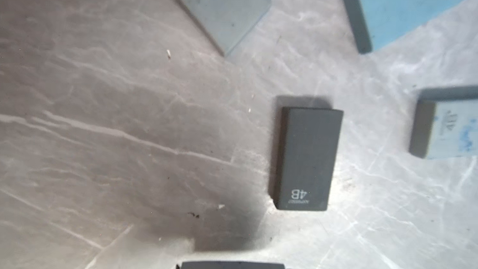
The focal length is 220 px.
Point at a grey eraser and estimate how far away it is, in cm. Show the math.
Position in the image: (459, 127)
Edge pixels: (469, 98), (471, 155)
Apparent size = sqrt((471 - 469)**2 + (155 - 98)**2) = 57 px
Physical size ~ 2.5 cm
Depth = focal length * physical size / apparent size = 220 * 2.5 / 57 = 9.6 cm
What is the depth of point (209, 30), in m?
0.081
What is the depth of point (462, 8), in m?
0.093
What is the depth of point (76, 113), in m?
0.095
